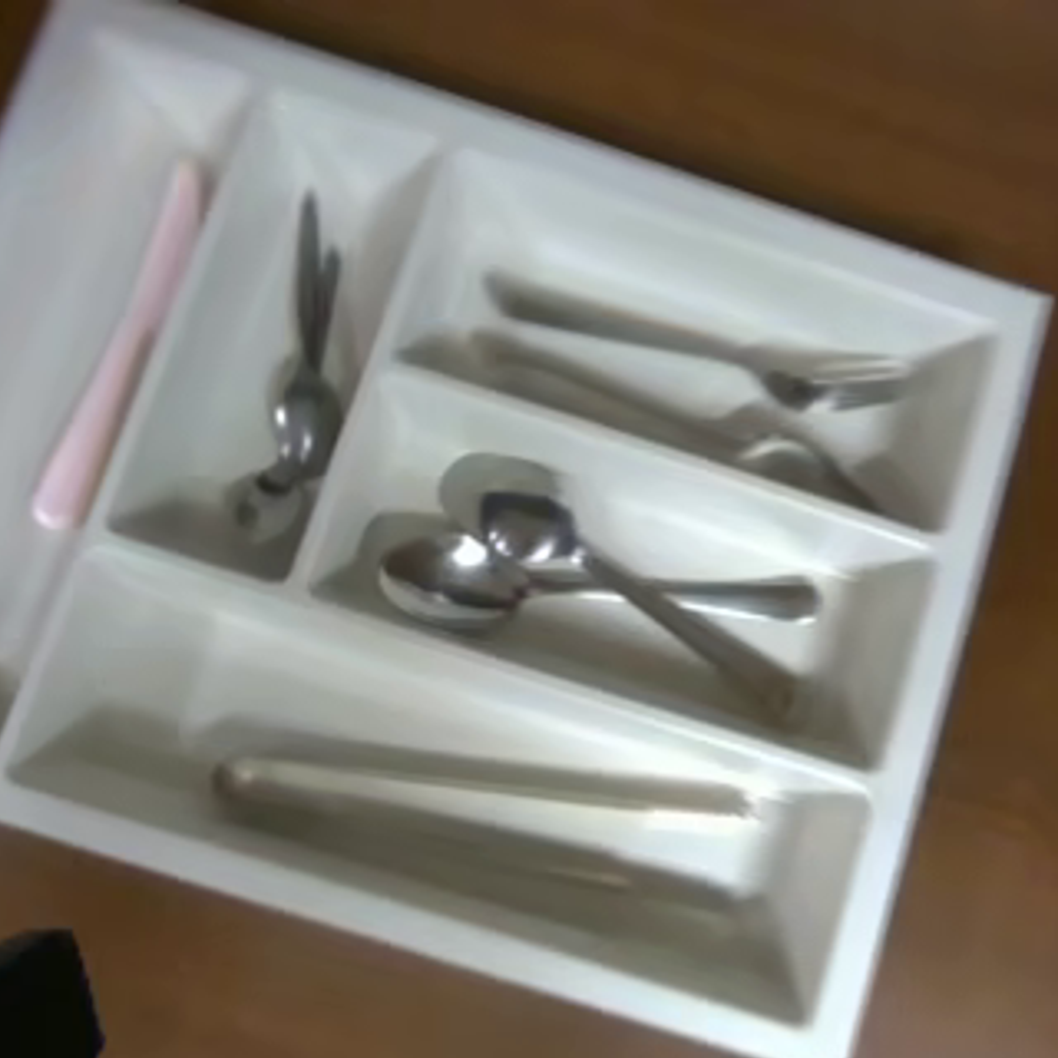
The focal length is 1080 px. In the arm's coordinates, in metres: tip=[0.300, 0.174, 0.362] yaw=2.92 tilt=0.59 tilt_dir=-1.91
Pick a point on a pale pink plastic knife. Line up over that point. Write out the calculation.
Pale pink plastic knife: pixel (67, 481)
Going straight down, the gripper lands at: (523, 810)
Offset right in the image ≈ -0.202 m
Offset up in the image ≈ 0.139 m
Image right, in the arm's axes = (cos(yaw), sin(yaw)) = (cos(2.92), sin(2.92)) = (-0.976, 0.220)
Image up, in the arm's axes = (-sin(yaw), cos(yaw)) = (-0.220, -0.976)
Move = offset right · image right + offset up · image up = -0.202 · (-0.976, 0.220) + 0.139 · (-0.220, -0.976) = (0.167, -0.180) m
Goal = tip + move = (0.300, 0.174) + (0.167, -0.180) = (0.467, -0.006) m
Distance to move = √(0.167² + (-0.180)²) = 0.246 m
Already lined up (within 0.02 m)? 0.246 ≥ 0.02, so no
